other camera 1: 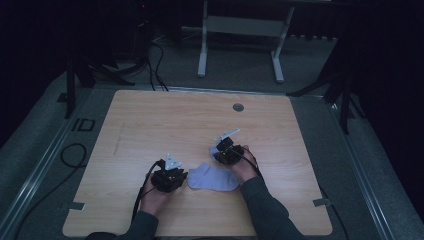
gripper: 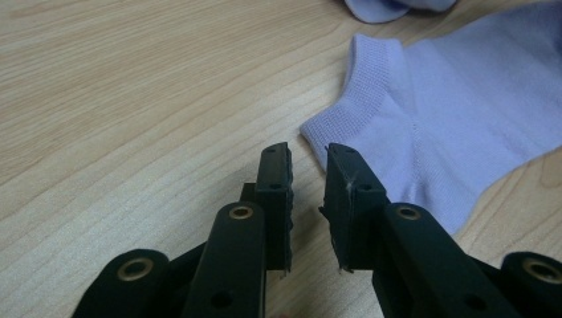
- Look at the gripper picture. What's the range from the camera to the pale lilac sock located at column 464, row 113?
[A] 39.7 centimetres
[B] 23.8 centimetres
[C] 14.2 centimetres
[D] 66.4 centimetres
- C
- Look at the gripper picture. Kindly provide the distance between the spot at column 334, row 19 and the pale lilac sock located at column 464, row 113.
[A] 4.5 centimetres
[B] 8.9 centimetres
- B
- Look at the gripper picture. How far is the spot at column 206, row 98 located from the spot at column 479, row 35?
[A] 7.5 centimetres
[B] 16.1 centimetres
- B
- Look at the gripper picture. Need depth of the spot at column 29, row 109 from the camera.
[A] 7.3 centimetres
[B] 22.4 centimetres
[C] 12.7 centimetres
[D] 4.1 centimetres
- C
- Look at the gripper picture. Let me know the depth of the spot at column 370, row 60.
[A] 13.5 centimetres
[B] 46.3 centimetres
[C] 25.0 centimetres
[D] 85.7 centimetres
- A
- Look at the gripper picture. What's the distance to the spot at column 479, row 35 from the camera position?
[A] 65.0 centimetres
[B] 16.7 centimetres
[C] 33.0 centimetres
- B
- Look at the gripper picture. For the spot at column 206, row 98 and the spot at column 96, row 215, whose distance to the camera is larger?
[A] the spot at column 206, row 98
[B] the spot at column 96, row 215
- A
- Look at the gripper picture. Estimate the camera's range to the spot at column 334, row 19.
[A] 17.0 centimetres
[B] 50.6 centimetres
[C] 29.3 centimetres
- A
